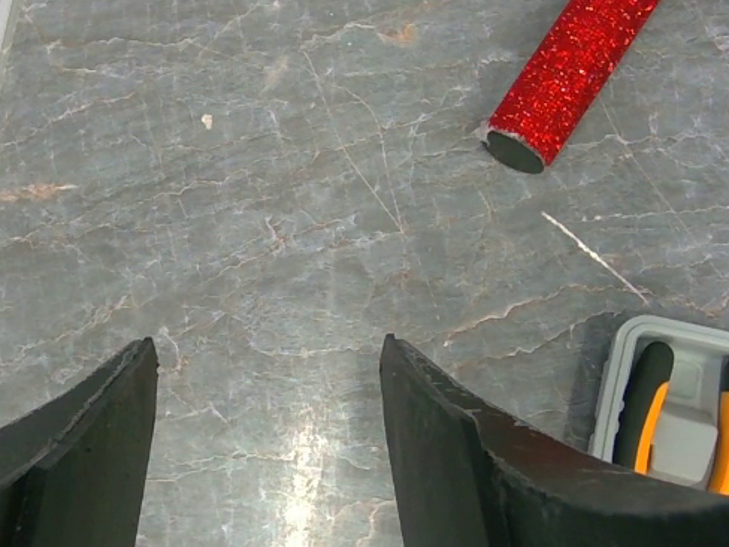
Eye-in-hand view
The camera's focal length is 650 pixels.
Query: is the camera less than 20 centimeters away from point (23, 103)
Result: nope
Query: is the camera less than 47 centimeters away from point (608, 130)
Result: yep
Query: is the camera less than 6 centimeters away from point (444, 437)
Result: nope
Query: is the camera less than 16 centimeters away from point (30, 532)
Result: yep
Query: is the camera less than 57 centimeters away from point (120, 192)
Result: yep
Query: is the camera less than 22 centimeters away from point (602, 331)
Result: nope
